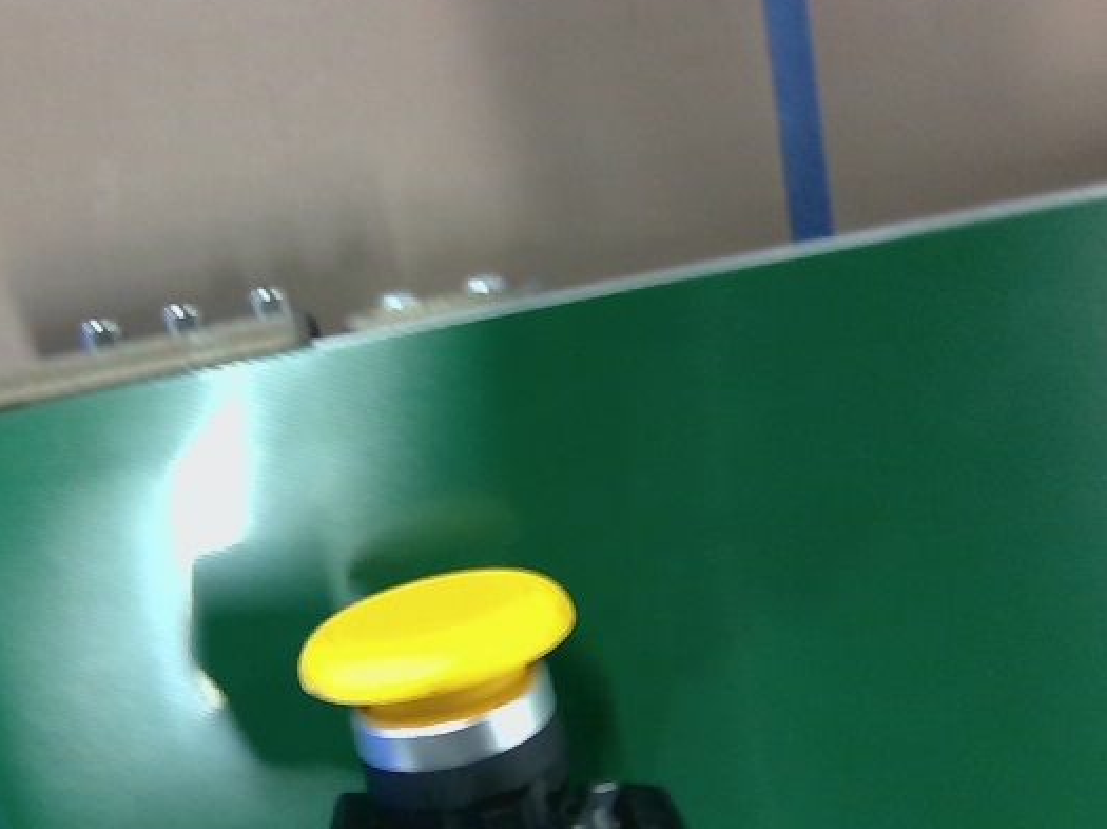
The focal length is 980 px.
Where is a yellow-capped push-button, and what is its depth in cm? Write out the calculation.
Position in the image: (441, 648)
Edges: (299, 677), (572, 622)
Span in pixels = √((572 − 299)² + (677 − 622)²) = 278 px
Actual span ≈ 4.1 cm
Depth = focal length × actual span ÷ span in pixels = 980 × 4.1 ÷ 278 = 14.5 cm
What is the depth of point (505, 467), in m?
0.163
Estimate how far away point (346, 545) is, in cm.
16.4
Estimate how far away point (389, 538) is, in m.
0.164
